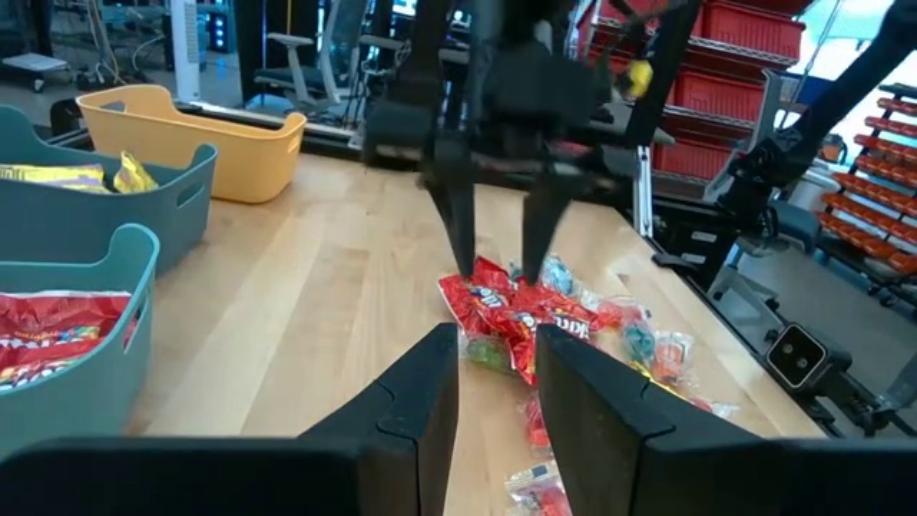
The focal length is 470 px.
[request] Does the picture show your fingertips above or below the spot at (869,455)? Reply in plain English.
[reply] In the picture, the fingertips are above the spot at (869,455).
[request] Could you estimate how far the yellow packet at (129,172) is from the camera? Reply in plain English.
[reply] The depth is 380 millimetres.
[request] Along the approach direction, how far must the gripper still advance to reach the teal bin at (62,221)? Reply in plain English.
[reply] Something like 196 millimetres.
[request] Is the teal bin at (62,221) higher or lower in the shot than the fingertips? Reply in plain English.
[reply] In the shot, the teal bin at (62,221) appears higher than the fingertips.
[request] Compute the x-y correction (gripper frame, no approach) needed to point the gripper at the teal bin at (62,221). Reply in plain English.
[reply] Shift 274 millimetres to the left and 22 millimetres down.
